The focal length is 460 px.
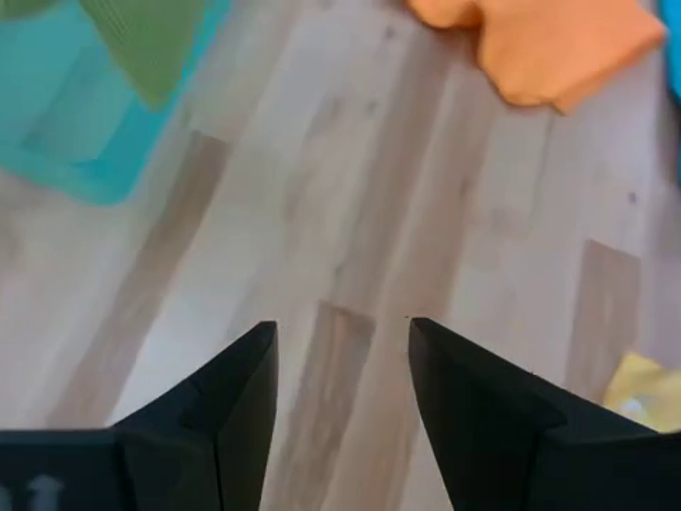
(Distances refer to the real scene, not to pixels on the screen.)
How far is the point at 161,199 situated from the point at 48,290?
87 millimetres

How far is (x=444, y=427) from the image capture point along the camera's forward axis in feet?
0.286

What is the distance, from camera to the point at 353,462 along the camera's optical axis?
0.264 metres

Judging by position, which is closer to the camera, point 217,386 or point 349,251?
point 217,386

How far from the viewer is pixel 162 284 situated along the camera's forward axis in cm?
27.2

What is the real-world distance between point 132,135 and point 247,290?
0.432 feet

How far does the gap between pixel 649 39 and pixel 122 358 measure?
48.2 cm

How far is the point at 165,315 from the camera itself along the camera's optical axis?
0.266m

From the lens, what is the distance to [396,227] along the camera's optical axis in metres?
0.319

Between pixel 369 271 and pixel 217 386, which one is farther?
pixel 369 271

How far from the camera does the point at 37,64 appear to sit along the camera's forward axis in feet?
0.971

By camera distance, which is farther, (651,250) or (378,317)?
(651,250)

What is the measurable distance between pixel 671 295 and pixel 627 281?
0.035 meters

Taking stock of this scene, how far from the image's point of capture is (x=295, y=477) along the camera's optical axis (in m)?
0.254

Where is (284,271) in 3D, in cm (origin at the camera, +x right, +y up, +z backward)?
(-3.6, -1.0, -29.1)

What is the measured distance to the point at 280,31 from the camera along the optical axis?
35.3 cm

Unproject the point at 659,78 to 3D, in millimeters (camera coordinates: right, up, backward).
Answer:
(273, 152, -421)

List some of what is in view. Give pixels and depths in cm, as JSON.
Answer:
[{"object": "basket", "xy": [13, 114], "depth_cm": 28.2}]
